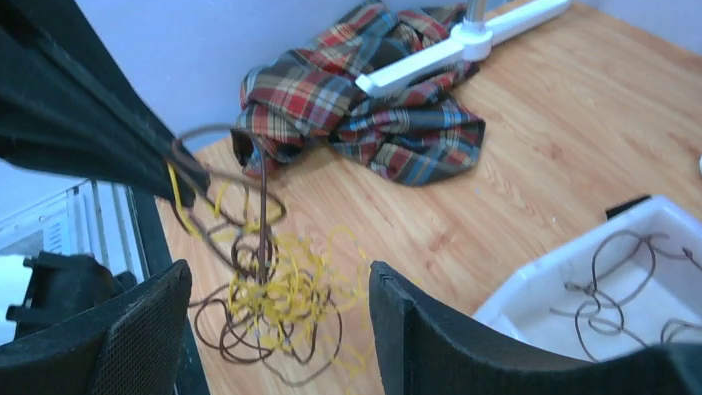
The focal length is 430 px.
How far are the pincers' tips from the plaid cloth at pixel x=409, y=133, in inches? No need to be exact. roughly 16 inches
